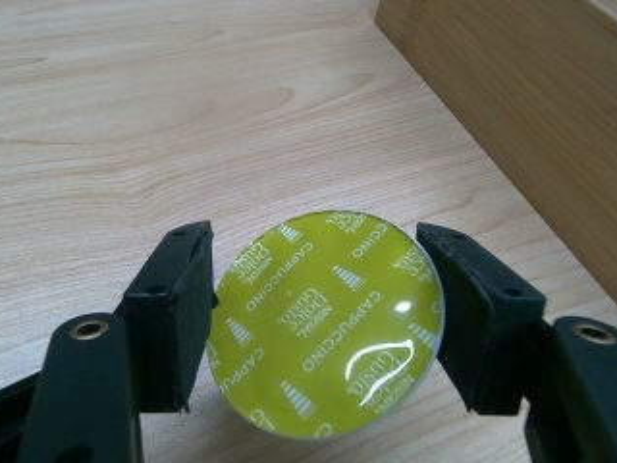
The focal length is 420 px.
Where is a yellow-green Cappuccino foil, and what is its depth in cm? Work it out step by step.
Location: (330, 313)
Opposite edges: (325, 213), (325, 436)
Apparent span = 436 - 213 = 223 px
Actual span ~ 4.7 cm
Depth = focal length * actual span / apparent span = 420 * 4.7 / 223 = 8.9 cm
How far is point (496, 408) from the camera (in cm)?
6.7
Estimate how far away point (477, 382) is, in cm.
6.7
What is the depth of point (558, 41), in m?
0.160
